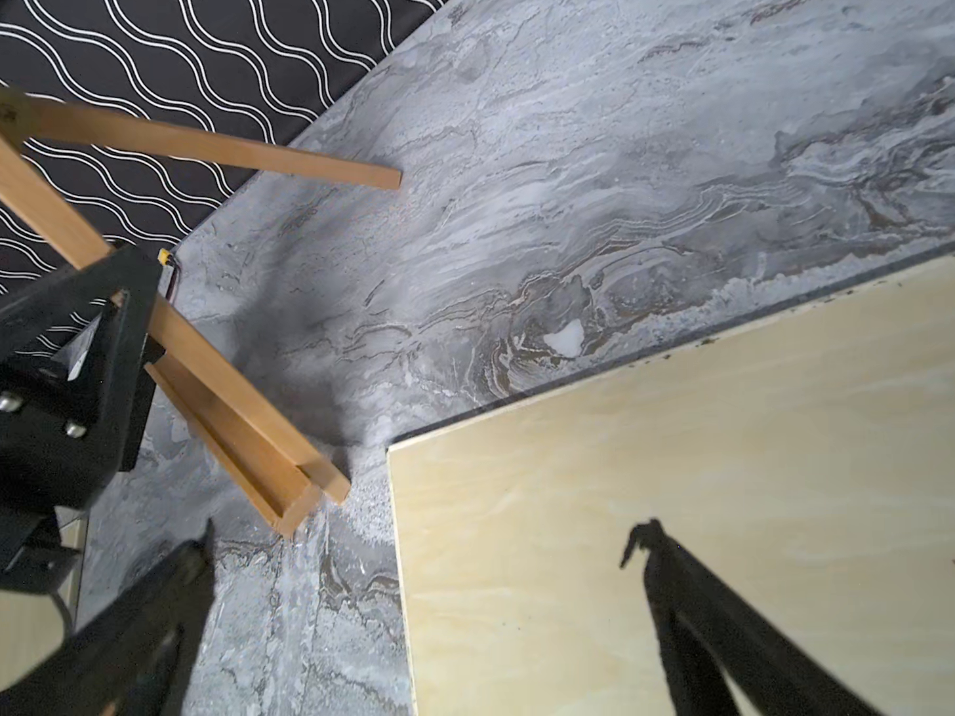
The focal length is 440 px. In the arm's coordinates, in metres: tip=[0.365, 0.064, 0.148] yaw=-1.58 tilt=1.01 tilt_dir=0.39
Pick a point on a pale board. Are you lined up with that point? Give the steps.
Pale board: pixel (851, 449)
Spot straight below the gripper: (592, 549)
Error right in the image ≈ 0.100 m
Error up in the image ≈ 0.033 m
Image right, in the arm's axes = (cos(yaw), sin(yaw)) = (cos(-1.58), sin(-1.58)) = (-0.009, -1.000)
Image up, in the arm's axes = (-sin(yaw), cos(yaw)) = (1.000, -0.009)
Move = error right × image right + error up × image up = 0.100 × (-0.009, -1.000) + 0.033 × (1.000, -0.009) = (0.032, -0.100) m
New position = tip + move = (0.365, 0.064) + (0.032, -0.100) = (0.397, -0.036) m
Length of the move = √(0.032² + (-0.100)²) = 0.105 m
Lined up (within 0.02 m)? 0.105 ≥ 0.02, so no
